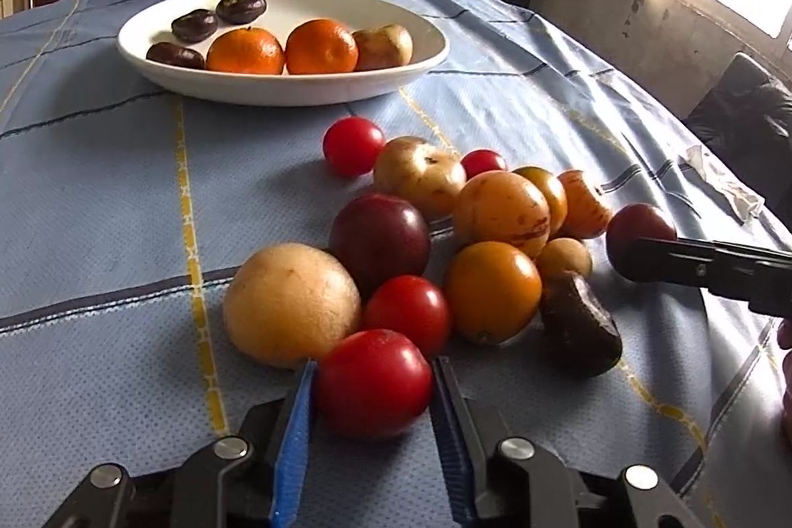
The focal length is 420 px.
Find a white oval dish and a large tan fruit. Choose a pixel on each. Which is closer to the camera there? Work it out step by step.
White oval dish: pixel (282, 85), depth ≈ 20.4 cm
Large tan fruit: pixel (289, 312), depth ≈ 12.6 cm
Compare the depths: 12.6 < 20.4
Closer: large tan fruit
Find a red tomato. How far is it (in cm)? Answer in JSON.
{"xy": [371, 381], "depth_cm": 10.6}
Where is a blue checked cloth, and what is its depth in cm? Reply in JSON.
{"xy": [39, 240], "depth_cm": 15.3}
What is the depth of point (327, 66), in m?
0.228
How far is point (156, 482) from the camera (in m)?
0.070
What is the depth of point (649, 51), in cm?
114.0
